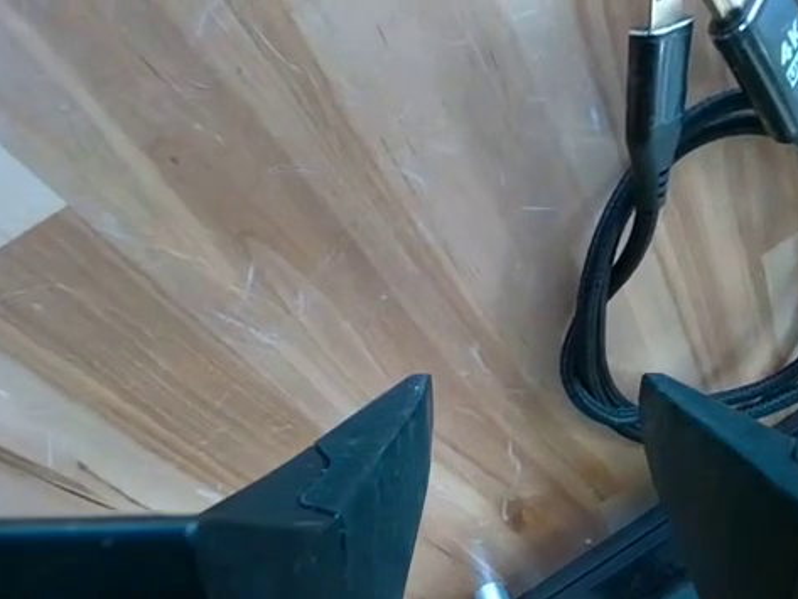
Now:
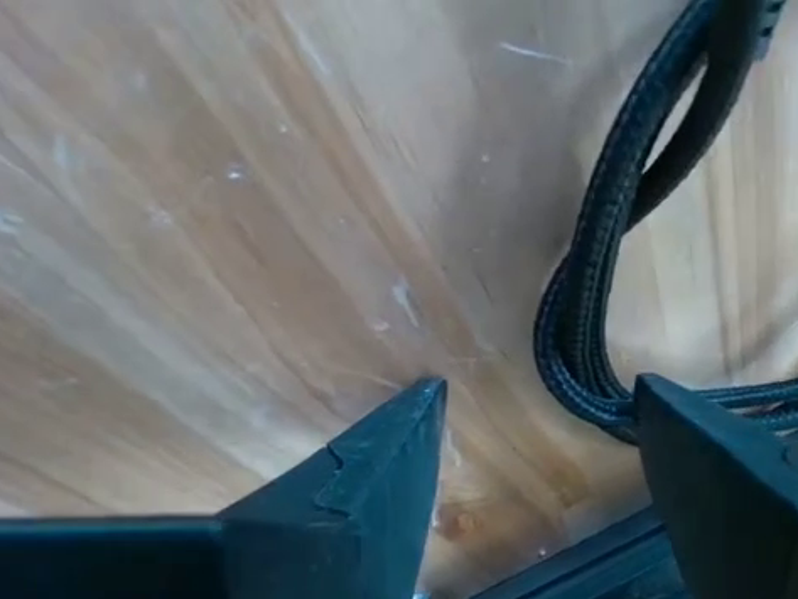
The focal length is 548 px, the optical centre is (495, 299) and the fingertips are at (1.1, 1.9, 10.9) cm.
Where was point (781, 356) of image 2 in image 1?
[745, 367]
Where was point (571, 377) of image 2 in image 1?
[588, 394]
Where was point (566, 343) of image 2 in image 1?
[581, 372]
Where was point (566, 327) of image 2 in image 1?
[580, 362]
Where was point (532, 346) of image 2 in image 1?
[560, 377]
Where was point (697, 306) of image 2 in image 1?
[670, 339]
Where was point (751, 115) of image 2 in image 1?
[678, 216]
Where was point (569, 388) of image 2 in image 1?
[588, 402]
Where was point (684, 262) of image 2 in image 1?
[654, 311]
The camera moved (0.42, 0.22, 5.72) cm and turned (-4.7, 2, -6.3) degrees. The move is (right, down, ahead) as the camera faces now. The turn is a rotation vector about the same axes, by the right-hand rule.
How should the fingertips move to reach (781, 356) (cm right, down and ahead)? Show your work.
Same point in image 1: (745, 367)
Lens distortion: small
With the camera's turn undone = (745, 367) rotated by (4.7, -2, 6.3) degrees = (714, 346)
Disparity in x = 714 − 781 = -67 px
Pixels from centre = 714 − 495 = 219 px
Depth = (focal length × move right − pixels from centre × move ahead) / disparity = (548 × 0.42 − 219 × 5.72) / (-67) = (230.16 − 1252.68) / (-67) = -1022.52 / (-67) = 15.3 cm
Right of the camera = (x − centre x) × depth / focal length = (781 − 495) × 15.3 / 548 = 8.0 cm
Down from the camera = (y − centre y) × depth / focal length = (356 − 299) × 15.3 / 548 = 1.6 cm
From the fingertips = (right, down, depth) − fingertips = (8.0, 1.6, 15.3) − (1.1, 1.9, 10.9) = (6.9, -0.3, 4.4) cm
If I closed now, would that point be between the fingertips? no
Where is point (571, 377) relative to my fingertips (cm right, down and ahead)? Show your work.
Same point in image 1: (588, 394)
Lens distortion: small, but the point shifts too little to triangulate reliably
Depth ≈ 10.9 cm
Right of the camera = (x − centre x) × depth / focal length = (571 − 495) × 10.9 / 548 = 1.5 cm
Down from the camera = (y − centre y) × depth / focal length = (377 − 299) × 10.9 / 548 = 1.6 cm
From the fingertips = (right, down, depth) − fingertips = (1.5, 1.6, 10.9) − (1.1, 1.9, 10.9) = (0.4, -0.3, 0.0) cm
If I closed now, would that point be between the fingertips? yes
